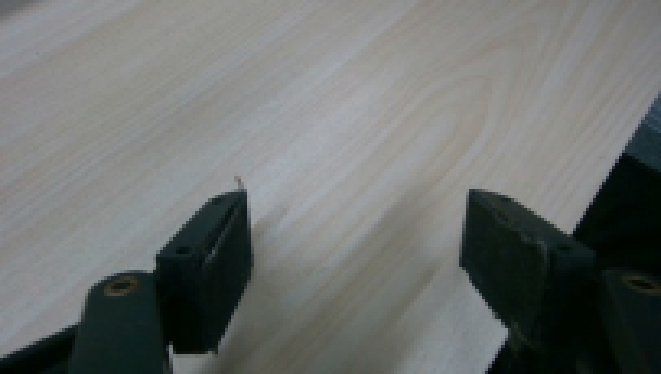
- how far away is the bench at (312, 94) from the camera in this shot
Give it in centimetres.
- roughly 13.6 cm
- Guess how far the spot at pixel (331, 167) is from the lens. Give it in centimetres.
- roughly 12.5 cm
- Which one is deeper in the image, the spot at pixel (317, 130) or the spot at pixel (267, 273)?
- the spot at pixel (317, 130)
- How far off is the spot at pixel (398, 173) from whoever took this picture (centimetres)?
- roughly 12.8 cm
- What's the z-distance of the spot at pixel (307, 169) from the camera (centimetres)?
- roughly 12.4 cm
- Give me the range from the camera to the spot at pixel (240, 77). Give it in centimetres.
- roughly 13.5 cm
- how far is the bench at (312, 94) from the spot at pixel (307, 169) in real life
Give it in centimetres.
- roughly 3.3 cm
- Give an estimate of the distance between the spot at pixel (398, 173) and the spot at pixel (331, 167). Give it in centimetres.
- roughly 2.5 cm
